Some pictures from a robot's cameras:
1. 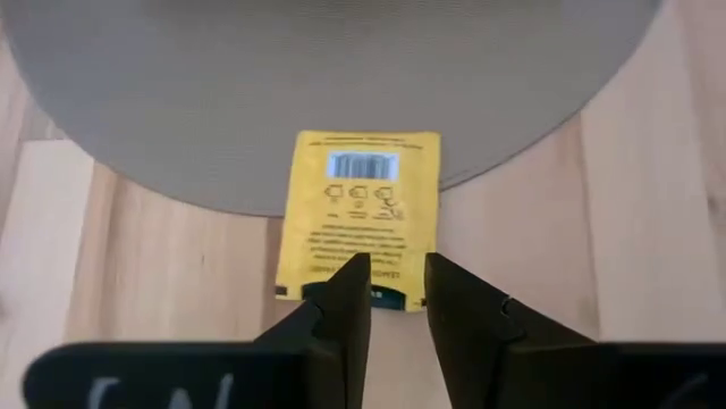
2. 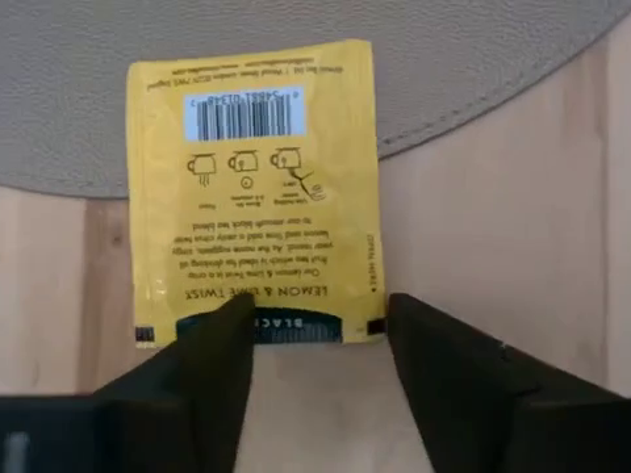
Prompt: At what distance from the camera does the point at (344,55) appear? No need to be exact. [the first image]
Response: The camera is 0.18 meters from the point at (344,55).

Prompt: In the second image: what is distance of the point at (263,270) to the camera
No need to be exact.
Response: About 0.10 meters from the camera.

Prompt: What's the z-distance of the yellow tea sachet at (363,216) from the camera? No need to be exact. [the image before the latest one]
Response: It's about 0.15 meters away.

